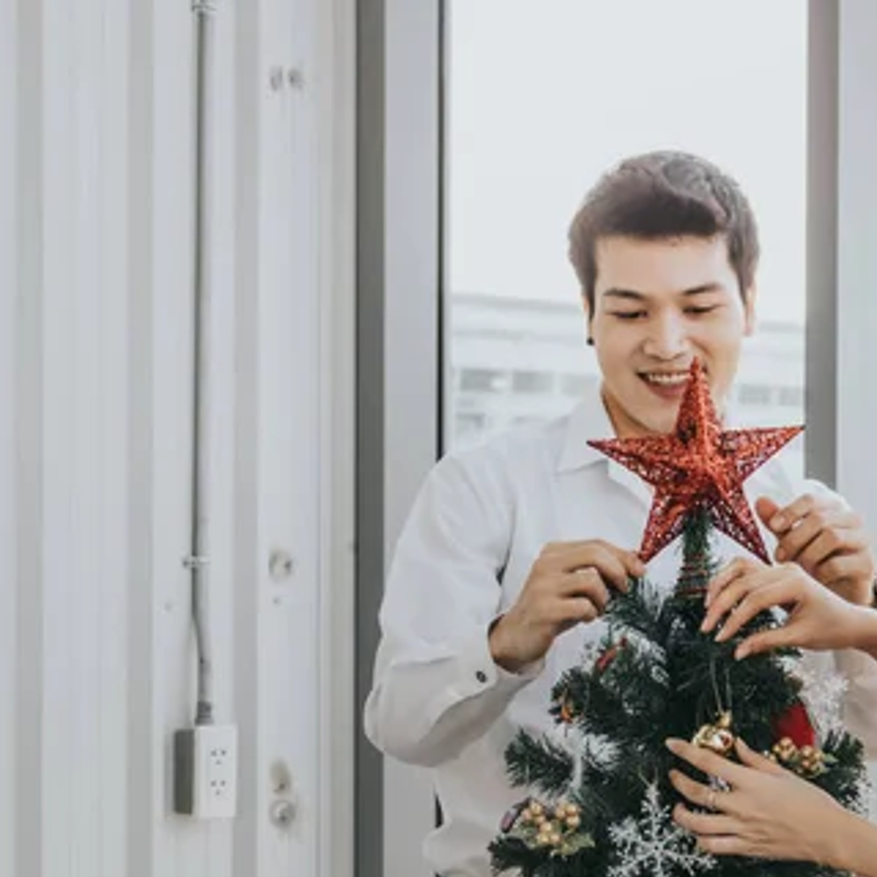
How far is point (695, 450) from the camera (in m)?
1.666
